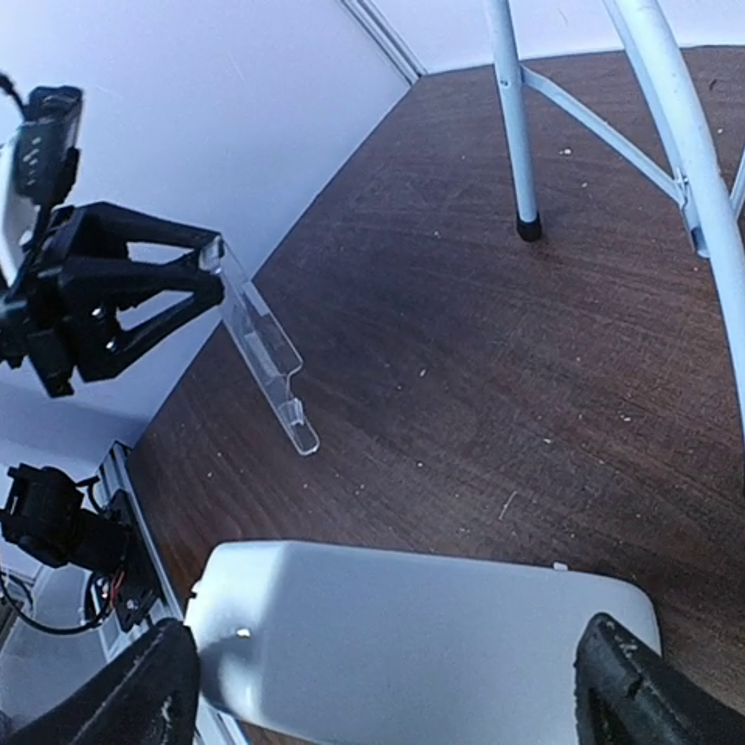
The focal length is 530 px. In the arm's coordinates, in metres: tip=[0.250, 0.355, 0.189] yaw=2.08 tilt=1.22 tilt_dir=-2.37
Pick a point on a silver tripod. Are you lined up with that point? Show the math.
Silver tripod: pixel (696, 169)
Where the gripper would land if it went straight down: (472, 669)
Gap right in the picture ~ 0.106 m
Gap up in the picture ~ 0.118 m
Picture right, in the arm's axes = (cos(yaw), sin(yaw)) = (cos(2.08), sin(2.08)) = (-0.487, 0.873)
Picture up, in the arm's axes = (-sin(yaw), cos(yaw)) = (-0.873, -0.487)
Move = gap right * picture right + gap up * picture up = 0.106 * (-0.487, 0.873) + 0.118 * (-0.873, -0.487) = (-0.155, 0.035) m
Target = tip + move = (0.250, 0.355) + (-0.155, 0.035) = (0.095, 0.390) m
Distance to move = sqrt((-0.155)**2 + 0.035**2) = 0.159 m
Lined up (within 0.02 m)? 0.159 >= 0.02, so no
